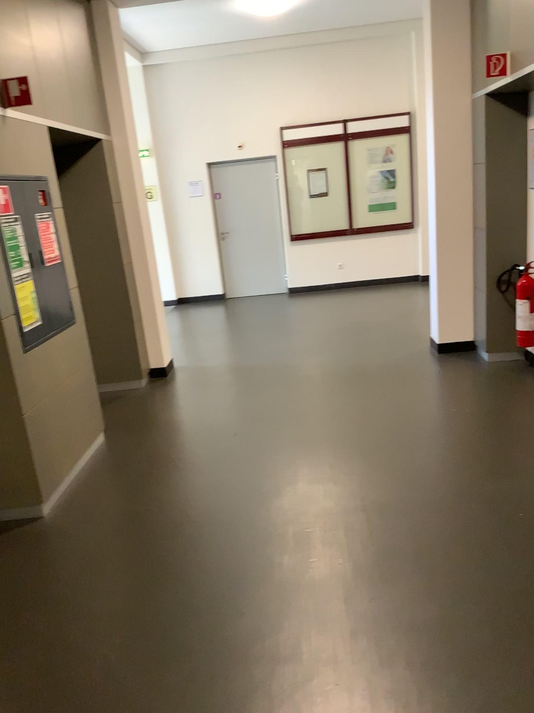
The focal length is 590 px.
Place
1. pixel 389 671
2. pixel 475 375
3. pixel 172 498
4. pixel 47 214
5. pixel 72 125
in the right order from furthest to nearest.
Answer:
pixel 475 375 → pixel 72 125 → pixel 47 214 → pixel 172 498 → pixel 389 671

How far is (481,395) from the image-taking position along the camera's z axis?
418 cm

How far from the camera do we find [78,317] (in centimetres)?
397

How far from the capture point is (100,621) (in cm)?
233

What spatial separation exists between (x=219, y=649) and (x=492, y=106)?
4.13 m

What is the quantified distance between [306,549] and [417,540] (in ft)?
1.63

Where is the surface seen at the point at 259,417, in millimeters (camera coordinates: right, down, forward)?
(-51, 496, 4254)

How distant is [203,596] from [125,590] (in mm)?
350

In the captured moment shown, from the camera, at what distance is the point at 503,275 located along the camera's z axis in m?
4.62

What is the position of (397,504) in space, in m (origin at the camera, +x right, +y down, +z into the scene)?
(0.66, 0.77, 2.94)

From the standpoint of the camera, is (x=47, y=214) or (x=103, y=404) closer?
(x=47, y=214)

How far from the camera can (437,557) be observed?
250cm

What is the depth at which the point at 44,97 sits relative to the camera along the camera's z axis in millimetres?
3738

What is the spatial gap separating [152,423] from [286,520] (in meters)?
1.74

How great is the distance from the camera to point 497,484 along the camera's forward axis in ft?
9.87

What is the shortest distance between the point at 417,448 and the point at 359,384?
4.09 ft

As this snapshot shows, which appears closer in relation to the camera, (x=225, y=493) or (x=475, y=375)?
(x=225, y=493)

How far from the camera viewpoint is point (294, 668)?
2010 millimetres

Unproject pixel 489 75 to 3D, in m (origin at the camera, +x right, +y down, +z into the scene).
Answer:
(1.49, -1.81, 3.93)

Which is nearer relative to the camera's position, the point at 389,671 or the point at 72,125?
the point at 389,671

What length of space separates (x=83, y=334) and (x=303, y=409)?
164 centimetres

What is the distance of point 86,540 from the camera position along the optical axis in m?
2.90

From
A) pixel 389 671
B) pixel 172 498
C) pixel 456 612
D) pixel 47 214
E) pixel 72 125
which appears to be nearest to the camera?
pixel 389 671
